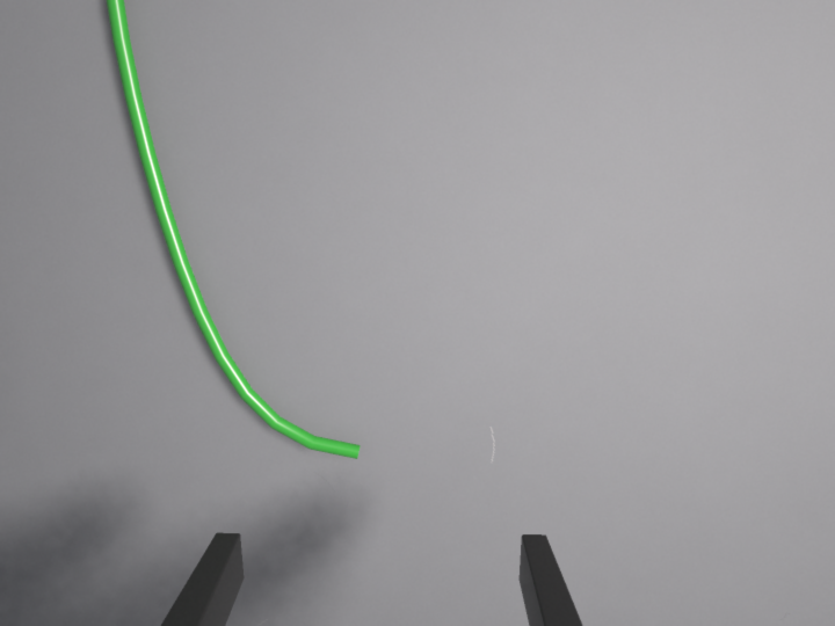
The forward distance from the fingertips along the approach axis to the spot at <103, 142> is 89 mm.
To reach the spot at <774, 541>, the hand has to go right.
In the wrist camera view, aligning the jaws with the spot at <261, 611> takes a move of 58 mm to the left and 88 mm down.
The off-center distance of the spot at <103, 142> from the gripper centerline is 105 mm to the left.
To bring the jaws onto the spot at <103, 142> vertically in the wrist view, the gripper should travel 109 mm up.
